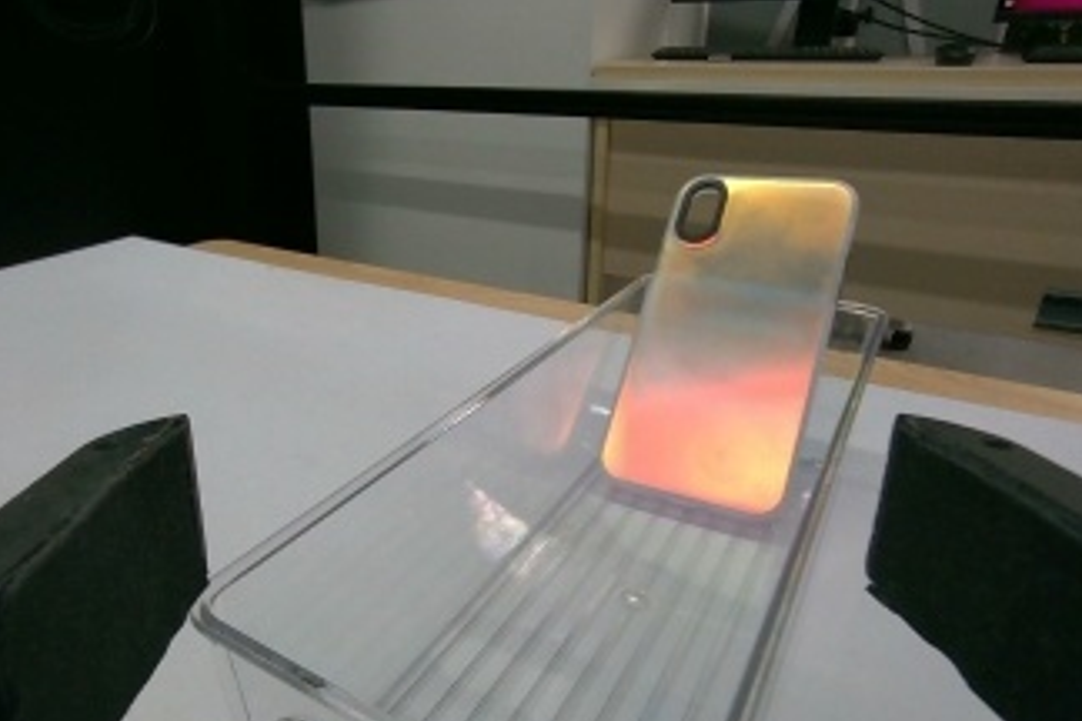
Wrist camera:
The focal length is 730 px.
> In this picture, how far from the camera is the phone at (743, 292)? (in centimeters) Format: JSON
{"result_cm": 29.4}
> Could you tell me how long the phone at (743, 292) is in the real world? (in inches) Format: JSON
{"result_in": 5.5}
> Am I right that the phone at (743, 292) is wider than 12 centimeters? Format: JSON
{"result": false}
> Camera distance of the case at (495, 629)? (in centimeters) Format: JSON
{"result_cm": 22.7}
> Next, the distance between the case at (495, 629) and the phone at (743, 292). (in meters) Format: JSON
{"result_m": 0.168}
